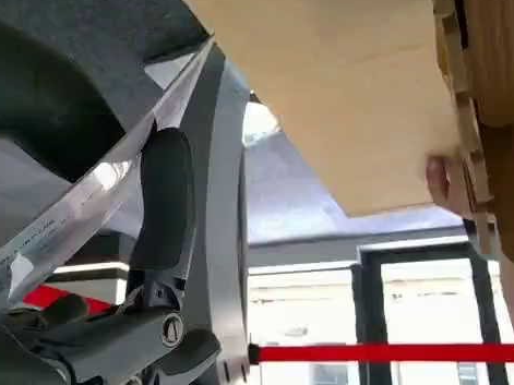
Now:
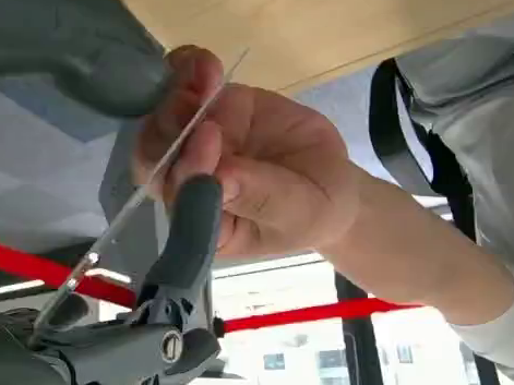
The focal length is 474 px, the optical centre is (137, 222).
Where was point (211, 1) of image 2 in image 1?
[383, 137]
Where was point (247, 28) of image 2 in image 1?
[407, 157]
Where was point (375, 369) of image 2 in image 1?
[384, 378]
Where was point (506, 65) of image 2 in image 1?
out of view
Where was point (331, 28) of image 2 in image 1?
hidden
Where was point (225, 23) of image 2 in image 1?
[386, 152]
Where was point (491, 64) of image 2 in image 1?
out of view
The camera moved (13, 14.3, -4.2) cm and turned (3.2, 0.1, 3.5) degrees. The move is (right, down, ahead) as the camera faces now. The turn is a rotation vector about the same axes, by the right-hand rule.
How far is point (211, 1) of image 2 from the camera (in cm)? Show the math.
Match in image 1: (383, 137)
Lens distortion: small
Corrected for the turn = (383, 137) rotated by (-3.2, -0.1, -3.5) degrees = (375, 150)
Disparity in x = 375 - 211 = 164 px
Pixels from centre = 375 - 137 = 238 px
Depth = (focal length * move right - pixels from centre * move ahead) / disparity = (474 * 13 - 238 * (-4.2)) / 164 = (6162 - (-999.6)) / 164 = 7161.6 / 164 = 43.7 cm
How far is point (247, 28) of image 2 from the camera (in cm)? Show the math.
Match in image 1: (407, 157)
Lens distortion: small
Corrected for the turn = (407, 157) rotated by (-3.2, -0.1, -3.5) degrees = (400, 168)
Disparity in x = 400 - 247 = 153 px
Pixels from centre = 400 - 137 = 263 px
Depth = (focal length * move right - pixels from centre * move ahead) / disparity = (474 * 13 - 263 * (-4.2)) / 153 = (6162 - (-1104.6)) / 153 = 7266.6 / 153 = 47.5 cm
